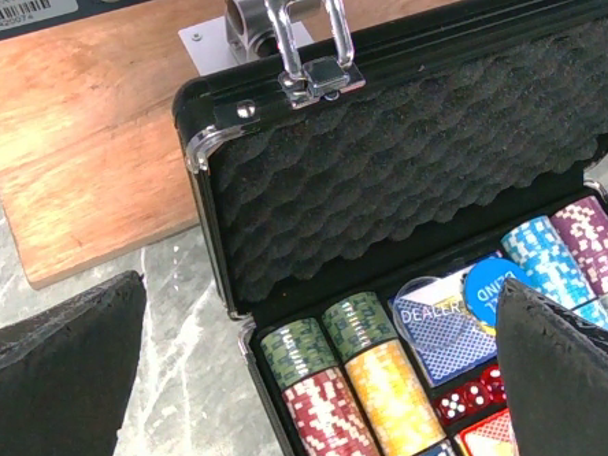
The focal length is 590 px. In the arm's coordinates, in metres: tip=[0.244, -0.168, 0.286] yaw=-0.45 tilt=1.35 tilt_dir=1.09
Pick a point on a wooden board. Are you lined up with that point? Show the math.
Wooden board: pixel (93, 132)
Where the gripper would land if it went straight down: (280, 419)
Error right in the image ~ -0.154 m
Error up in the image ~ 0.206 m
Image right, in the arm's axes = (cos(yaw), sin(yaw)) = (cos(-0.45), sin(-0.45)) = (0.900, -0.435)
Image up, in the arm's axes = (-sin(yaw), cos(yaw)) = (0.435, 0.900)
Move = error right * image right + error up * image up = -0.154 * (0.900, -0.435) + 0.206 * (0.435, 0.900) = (-0.049, 0.252) m
Target = tip + move = (0.244, -0.168) + (-0.049, 0.252) = (0.195, 0.084) m
Length of the move = sqrt((-0.049)**2 + 0.252**2) = 0.257 m
Lined up (within 0.02 m)? 0.257 >= 0.02, so no
